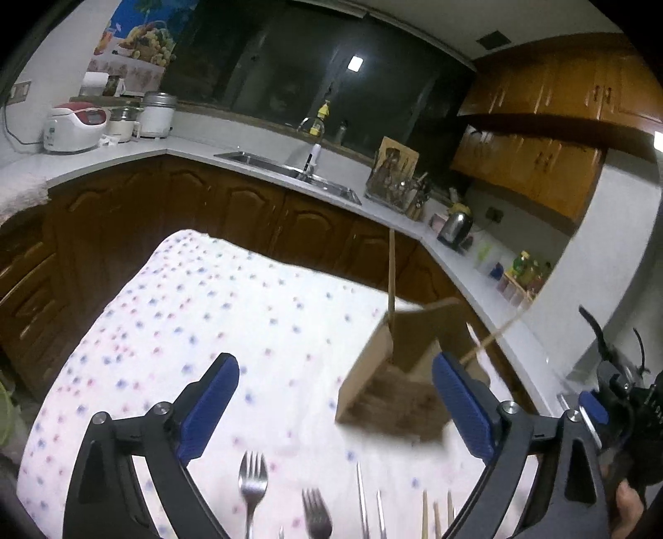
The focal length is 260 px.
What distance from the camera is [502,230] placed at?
1.374m

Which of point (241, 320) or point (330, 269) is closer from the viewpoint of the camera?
point (241, 320)

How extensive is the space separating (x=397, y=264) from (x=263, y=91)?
1551 millimetres

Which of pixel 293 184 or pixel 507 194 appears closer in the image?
pixel 293 184

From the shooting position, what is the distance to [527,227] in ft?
3.832

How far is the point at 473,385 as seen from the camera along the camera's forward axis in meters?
0.078

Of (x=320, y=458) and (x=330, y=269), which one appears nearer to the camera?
(x=320, y=458)

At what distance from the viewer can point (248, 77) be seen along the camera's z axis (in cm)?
134.7

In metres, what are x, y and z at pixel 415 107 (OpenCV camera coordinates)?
(0.608, -1.333, 1.528)

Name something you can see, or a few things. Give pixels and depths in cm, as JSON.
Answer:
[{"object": "forks", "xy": [253, 483], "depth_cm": 16.0}, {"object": "spotted tabletop", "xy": [207, 315], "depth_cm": 30.9}]

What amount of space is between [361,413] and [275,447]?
0.092m

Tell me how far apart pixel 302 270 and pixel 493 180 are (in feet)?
4.275

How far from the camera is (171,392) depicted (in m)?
0.197

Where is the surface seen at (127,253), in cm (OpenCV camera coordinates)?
(-106.9, -15.6, 98.7)

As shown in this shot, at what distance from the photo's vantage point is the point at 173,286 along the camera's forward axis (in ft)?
1.051

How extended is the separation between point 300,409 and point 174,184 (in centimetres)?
127.7

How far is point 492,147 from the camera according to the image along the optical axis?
1.205 m

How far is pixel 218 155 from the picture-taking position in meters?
1.145
